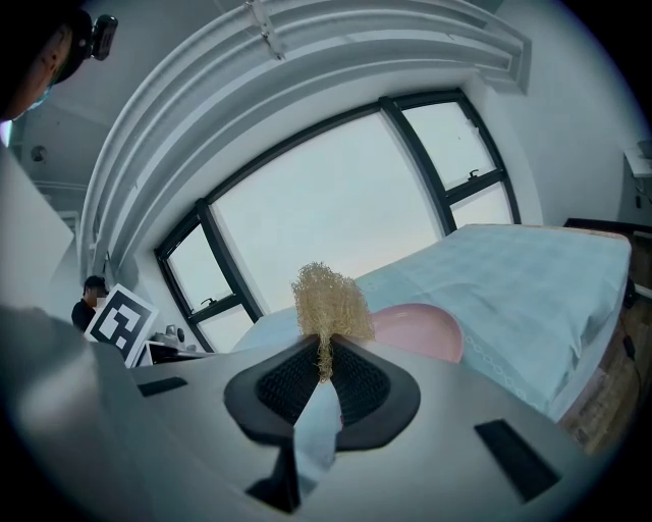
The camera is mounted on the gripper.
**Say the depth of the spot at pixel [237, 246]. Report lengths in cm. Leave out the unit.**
117.3

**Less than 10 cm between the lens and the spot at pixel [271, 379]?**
yes

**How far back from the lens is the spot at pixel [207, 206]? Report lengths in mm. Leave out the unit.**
1070

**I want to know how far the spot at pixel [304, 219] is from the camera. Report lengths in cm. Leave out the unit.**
105.9

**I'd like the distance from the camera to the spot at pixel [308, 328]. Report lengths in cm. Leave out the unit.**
11.1

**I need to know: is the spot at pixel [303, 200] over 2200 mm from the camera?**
no

